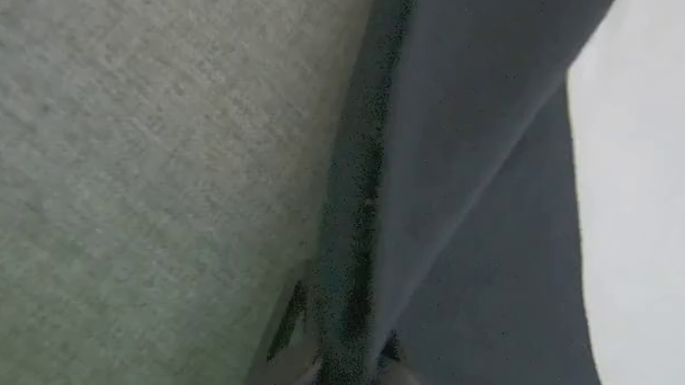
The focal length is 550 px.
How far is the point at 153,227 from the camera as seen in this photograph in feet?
0.342

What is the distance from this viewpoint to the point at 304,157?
0.128 metres

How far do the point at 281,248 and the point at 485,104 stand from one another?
6.6 cm

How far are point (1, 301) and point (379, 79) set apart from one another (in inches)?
3.68

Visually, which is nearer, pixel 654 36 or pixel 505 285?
pixel 505 285

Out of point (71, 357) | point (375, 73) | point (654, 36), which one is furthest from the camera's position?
point (654, 36)

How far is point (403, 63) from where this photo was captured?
138mm

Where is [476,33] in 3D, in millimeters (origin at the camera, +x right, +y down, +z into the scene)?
(36, -43, 155)

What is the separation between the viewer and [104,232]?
0.324 ft

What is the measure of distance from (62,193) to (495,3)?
0.124m

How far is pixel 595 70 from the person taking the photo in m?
0.201

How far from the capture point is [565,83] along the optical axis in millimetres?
184

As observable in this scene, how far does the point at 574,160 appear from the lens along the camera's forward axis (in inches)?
7.07

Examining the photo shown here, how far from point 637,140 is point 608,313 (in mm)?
72

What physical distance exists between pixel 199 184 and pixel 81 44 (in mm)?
34

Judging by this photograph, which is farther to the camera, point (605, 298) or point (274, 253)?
point (605, 298)

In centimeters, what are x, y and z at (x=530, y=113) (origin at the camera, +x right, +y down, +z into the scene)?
(5.0, -2.1, 15.5)

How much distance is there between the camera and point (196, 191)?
0.363 ft

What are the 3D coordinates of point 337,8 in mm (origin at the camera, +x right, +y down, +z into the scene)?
(-1, -46, 143)

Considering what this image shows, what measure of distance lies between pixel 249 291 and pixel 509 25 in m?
0.105

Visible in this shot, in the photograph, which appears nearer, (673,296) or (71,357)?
(71,357)

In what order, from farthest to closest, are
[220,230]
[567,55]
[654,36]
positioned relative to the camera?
[654,36] → [567,55] → [220,230]

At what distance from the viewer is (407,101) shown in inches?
5.24
